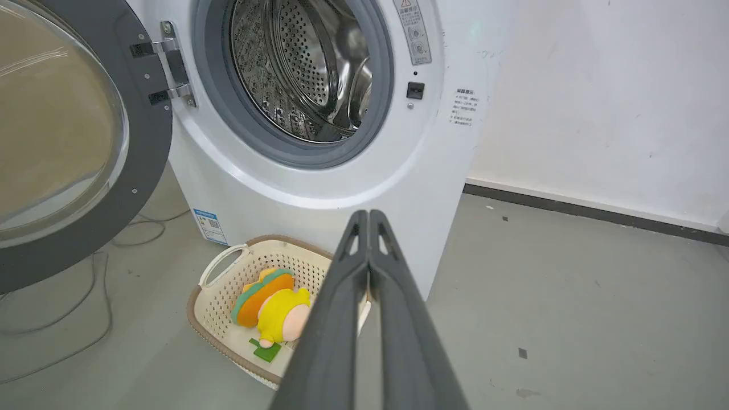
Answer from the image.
Query: Camera distance of the door located at (63, 142) (cm)? Reply in plain English.
Result: From the lens, the door located at (63, 142) is about 36.9 centimetres away.
Query: Give me the range from the camera to pixel (142, 107). Answer in cm. Reply in plain English.
Result: From the viewpoint of this photo, pixel (142, 107) is 44.1 centimetres away.
Query: whether pixel (90, 149) is farther from the viewer than pixel (513, 364)
Result: no
Query: How much distance separates the camera from pixel (400, 225) (cm)? Reply in plain English.
Result: Seen from the camera, pixel (400, 225) lies at a depth of 51.6 centimetres.
